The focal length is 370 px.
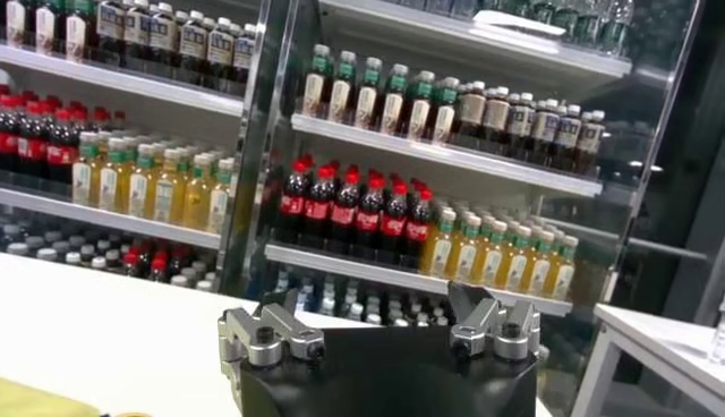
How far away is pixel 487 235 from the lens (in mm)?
1068

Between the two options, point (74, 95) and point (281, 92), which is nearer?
point (281, 92)

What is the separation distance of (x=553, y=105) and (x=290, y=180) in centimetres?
75.1

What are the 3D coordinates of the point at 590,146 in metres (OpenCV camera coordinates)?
(0.632, -0.191, 1.040)

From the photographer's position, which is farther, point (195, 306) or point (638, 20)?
point (638, 20)

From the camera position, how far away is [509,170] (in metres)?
1.028

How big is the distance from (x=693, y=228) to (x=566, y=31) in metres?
1.589

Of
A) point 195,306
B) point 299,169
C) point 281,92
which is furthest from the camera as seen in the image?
point 299,169

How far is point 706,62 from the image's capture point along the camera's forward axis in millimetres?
1817

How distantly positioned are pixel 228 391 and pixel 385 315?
33.41 inches

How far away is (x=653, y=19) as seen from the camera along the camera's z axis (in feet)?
3.330

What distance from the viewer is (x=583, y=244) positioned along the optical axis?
42.94 inches

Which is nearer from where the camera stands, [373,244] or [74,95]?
[373,244]

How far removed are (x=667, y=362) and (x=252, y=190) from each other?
962 mm

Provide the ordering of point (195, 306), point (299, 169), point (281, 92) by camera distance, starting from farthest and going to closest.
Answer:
point (299, 169), point (281, 92), point (195, 306)

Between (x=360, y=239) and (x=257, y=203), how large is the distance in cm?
30.1

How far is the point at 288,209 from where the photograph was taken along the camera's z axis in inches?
39.59

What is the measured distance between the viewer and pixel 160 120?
127.2 centimetres

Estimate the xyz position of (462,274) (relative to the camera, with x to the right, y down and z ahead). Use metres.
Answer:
(0.278, 0.171, 1.070)

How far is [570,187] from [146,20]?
1217 mm

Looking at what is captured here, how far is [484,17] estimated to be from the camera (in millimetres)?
1011

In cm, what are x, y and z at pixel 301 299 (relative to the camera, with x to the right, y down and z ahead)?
(-18.6, 24.7, 109.3)

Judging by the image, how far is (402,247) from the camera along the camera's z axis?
41.92 inches
